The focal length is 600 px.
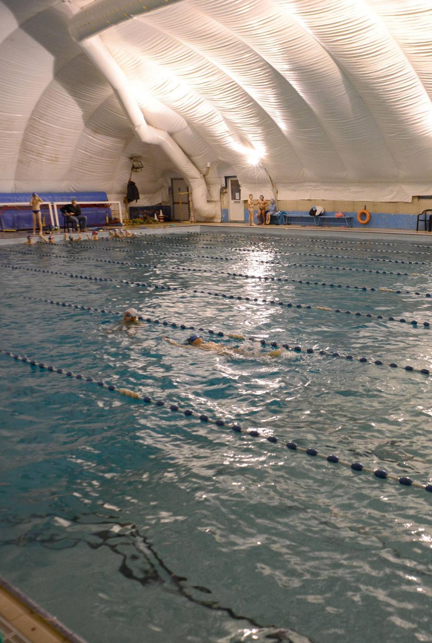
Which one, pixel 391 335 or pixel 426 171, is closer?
pixel 391 335

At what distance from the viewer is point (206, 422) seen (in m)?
4.69

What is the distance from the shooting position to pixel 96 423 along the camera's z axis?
4696 mm

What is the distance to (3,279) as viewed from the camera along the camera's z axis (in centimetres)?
1207

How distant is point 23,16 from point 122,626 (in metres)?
19.9

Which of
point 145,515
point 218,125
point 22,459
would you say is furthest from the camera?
point 218,125

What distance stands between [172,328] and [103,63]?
44.1ft

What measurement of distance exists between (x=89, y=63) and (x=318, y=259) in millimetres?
12220

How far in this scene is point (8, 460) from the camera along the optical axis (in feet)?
13.3

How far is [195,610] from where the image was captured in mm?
2567

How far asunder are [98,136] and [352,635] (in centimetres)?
2490

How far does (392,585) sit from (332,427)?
5.92 feet

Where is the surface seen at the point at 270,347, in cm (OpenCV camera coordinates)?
(61, 29, 672)

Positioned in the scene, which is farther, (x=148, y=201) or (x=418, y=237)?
(x=148, y=201)

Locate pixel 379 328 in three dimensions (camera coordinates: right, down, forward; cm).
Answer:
(204, 9, 748)

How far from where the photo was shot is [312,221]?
23.2 meters

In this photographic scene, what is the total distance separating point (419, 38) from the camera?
13.8 m

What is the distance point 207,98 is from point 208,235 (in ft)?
15.8

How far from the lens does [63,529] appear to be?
3.21 metres

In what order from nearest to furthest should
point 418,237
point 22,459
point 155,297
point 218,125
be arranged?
1. point 22,459
2. point 155,297
3. point 418,237
4. point 218,125

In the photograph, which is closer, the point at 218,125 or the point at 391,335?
the point at 391,335

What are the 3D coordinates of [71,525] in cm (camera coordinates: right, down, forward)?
(-79, 111, 325)

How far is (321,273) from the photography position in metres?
12.0
